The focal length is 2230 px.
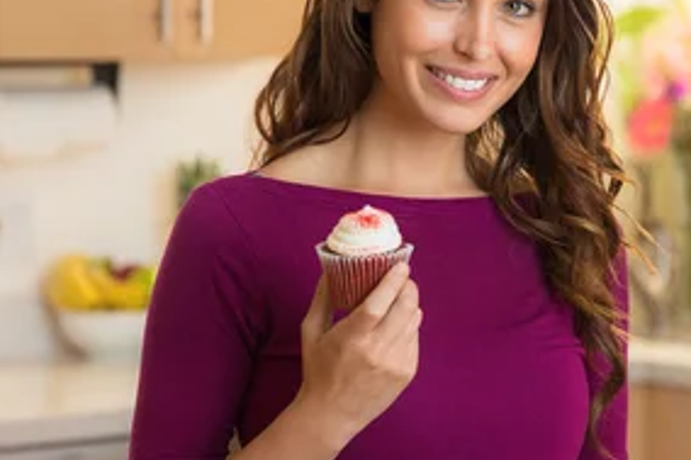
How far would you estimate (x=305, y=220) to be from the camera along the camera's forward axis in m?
2.07

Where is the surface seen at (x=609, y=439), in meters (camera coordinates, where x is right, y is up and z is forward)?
(0.26, -0.21, 2.21)

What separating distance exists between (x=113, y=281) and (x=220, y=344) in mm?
2126

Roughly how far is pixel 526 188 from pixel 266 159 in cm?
26

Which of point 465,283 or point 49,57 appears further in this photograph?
point 49,57

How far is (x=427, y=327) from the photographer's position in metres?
2.07

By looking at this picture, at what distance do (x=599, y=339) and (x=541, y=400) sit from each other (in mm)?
122

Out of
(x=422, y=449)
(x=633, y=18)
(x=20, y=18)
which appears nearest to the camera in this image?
(x=422, y=449)

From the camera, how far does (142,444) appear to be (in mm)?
1973

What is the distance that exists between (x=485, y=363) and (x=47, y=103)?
210 centimetres

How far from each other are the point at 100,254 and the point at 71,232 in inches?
3.0

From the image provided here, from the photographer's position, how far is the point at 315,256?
206 cm

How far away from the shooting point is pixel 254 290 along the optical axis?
2033 millimetres

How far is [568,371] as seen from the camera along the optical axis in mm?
2124

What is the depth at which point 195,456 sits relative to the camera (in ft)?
6.46

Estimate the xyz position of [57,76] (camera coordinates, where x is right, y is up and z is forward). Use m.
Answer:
(-0.52, 0.28, 4.09)

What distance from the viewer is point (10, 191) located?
4148mm

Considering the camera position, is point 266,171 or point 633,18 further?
point 633,18

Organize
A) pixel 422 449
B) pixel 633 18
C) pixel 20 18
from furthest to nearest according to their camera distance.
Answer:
pixel 633 18
pixel 20 18
pixel 422 449

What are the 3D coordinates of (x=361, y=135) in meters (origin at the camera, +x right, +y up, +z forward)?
(0.02, 0.09, 2.15)

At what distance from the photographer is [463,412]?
2042 mm

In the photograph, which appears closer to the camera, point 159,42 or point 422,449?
point 422,449

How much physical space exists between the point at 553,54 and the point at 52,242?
87.1 inches
